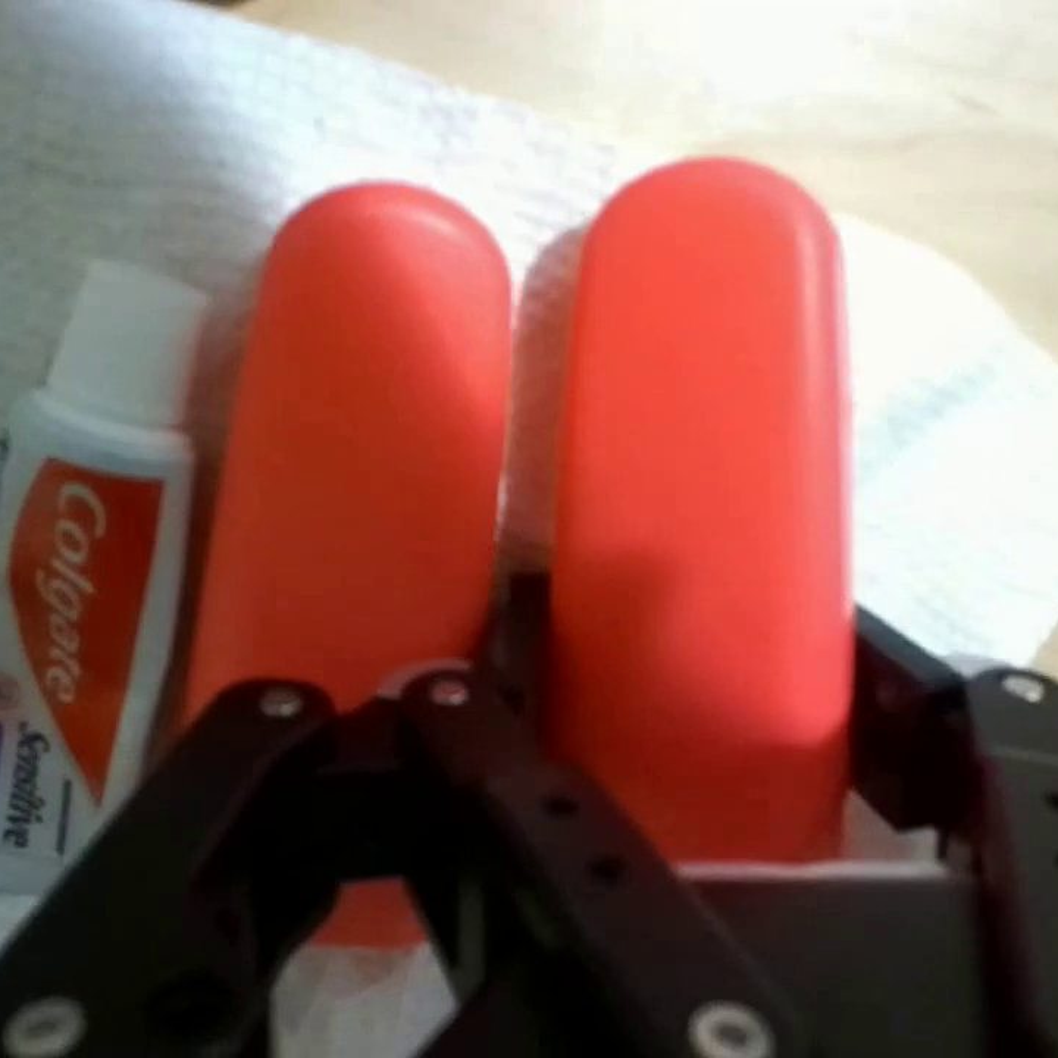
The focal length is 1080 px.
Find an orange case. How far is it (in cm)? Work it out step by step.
Position in the image: (700, 440)
Opposite edges: (557, 507), (848, 512)
Size in the image = sqrt((848 - 557)**2 + (512 - 507)**2) = 291 px
True size ~ 3.8 cm
Distance from the camera = focal length * true size / size in the image = 1080 * 3.8 / 291 = 14.1 cm
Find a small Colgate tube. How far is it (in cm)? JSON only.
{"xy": [37, 631], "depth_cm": 15.9}
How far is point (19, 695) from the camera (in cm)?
16.2
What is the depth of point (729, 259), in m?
0.146
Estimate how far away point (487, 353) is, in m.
0.149
